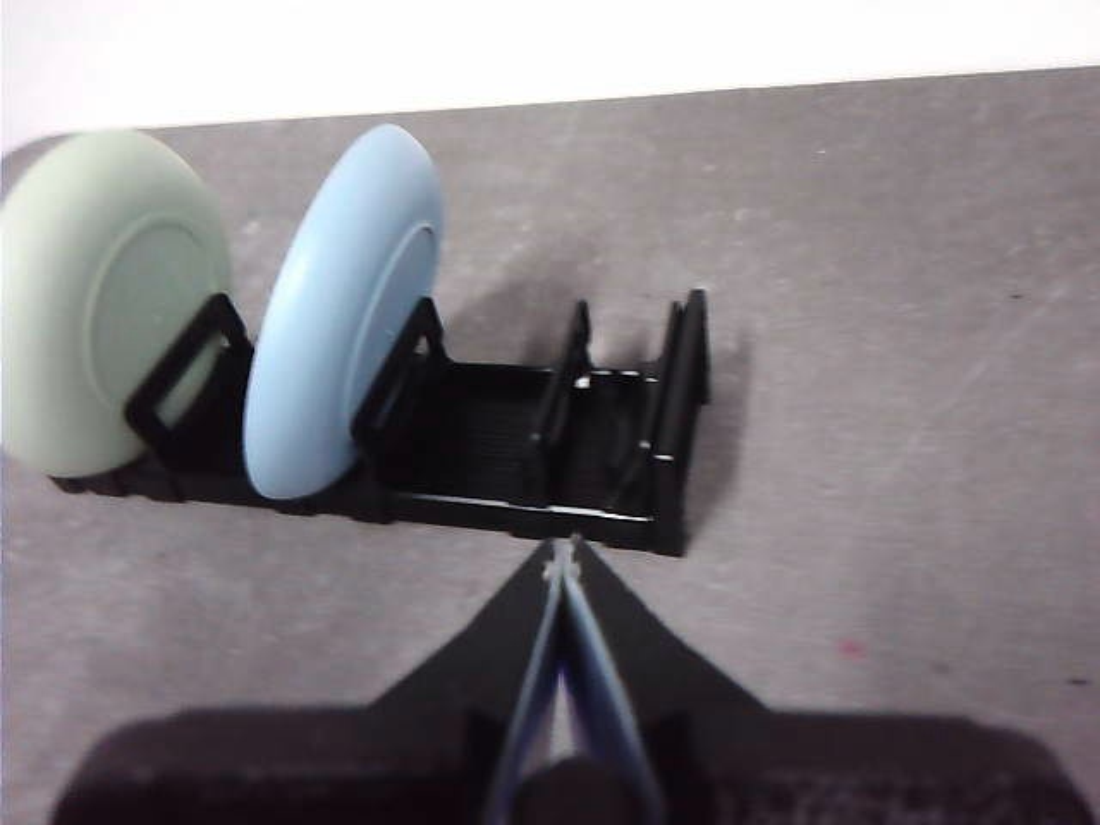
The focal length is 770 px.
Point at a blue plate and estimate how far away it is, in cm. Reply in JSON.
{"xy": [356, 274], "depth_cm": 33.0}
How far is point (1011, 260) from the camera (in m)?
0.502
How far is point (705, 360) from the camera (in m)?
0.440
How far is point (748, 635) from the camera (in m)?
0.364
